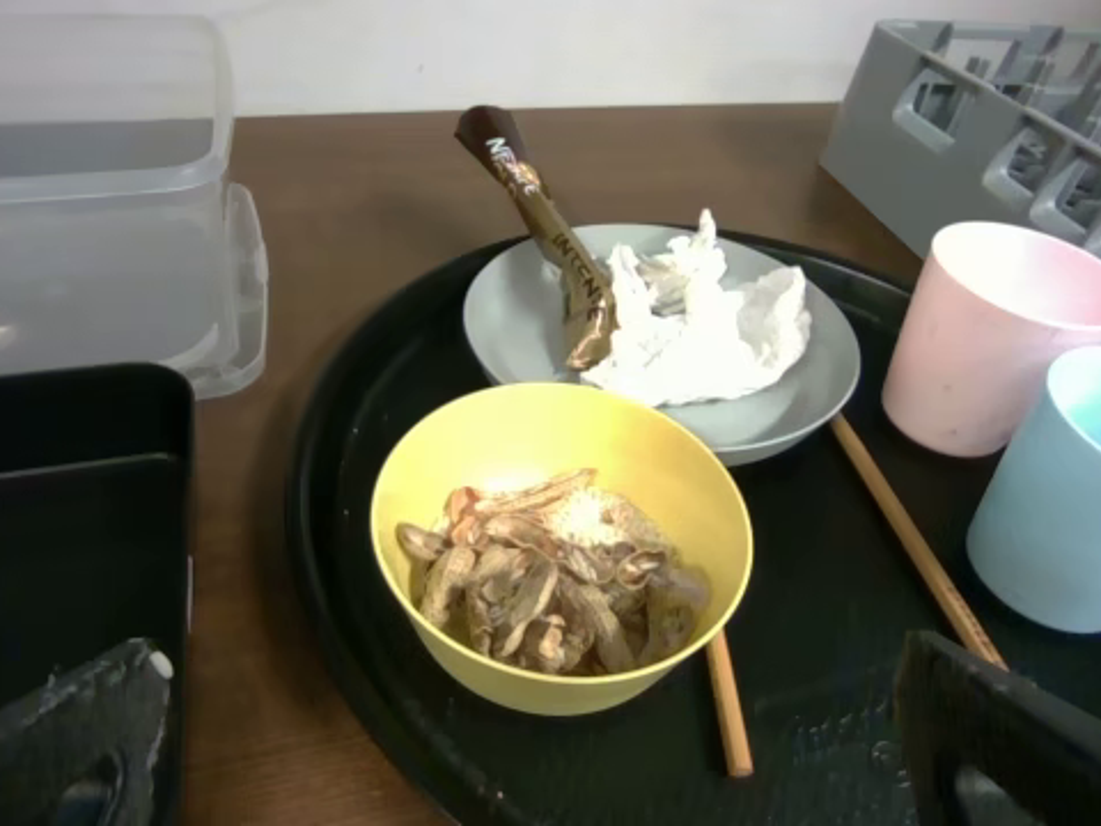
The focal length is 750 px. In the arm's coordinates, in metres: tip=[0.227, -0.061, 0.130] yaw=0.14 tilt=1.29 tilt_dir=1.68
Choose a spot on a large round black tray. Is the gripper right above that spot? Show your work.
Large round black tray: at (622, 765)
Going straight down, the gripper lands: below the picture
Error right in the picture ≈ 0.040 m
Error up in the picture ≈ 0.050 m
Picture right, in the arm's axes = (cos(yaw), sin(yaw)) = (cos(0.14), sin(0.14)) = (0.990, 0.140)
Picture up, in the arm's axes = (-sin(yaw), cos(yaw)) = (-0.140, 0.990)
Move = error right * picture right + error up * picture up = 0.040 * (0.990, 0.140) + 0.050 * (-0.140, 0.990) = (0.033, 0.055) m
New position = tip + move = (0.227, -0.061) + (0.033, 0.055) = (0.260, -0.006) m
Distance to move = sqrt(0.033^2 + 0.055^2) = 0.064 m
Lined up (within 0.02 m)? 0.064 >= 0.02, so no
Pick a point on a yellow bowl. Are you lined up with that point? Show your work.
Yellow bowl: at (521, 432)
Going straight down, the gripper lands: below the picture
Error right in the picture ≈ 0.005 m
Error up in the picture ≈ 0.156 m
Picture right, in the arm's axes = (cos(yaw), sin(yaw)) = (cos(0.14), sin(0.14)) = (0.990, 0.140)
Picture up, in the arm's axes = (-sin(yaw), cos(yaw)) = (-0.140, 0.990)
Move = error right * picture right + error up * picture up = 0.005 * (0.990, 0.140) + 0.156 * (-0.140, 0.990) = (-0.017, 0.155) m
New position = tip + move = (0.227, -0.061) + (-0.017, 0.155) = (0.210, 0.094) m
Distance to move = sqrt((-0.017)^2 + 0.155^2) = 0.156 m
Lined up (within 0.02 m)? 0.156 >= 0.02, so no
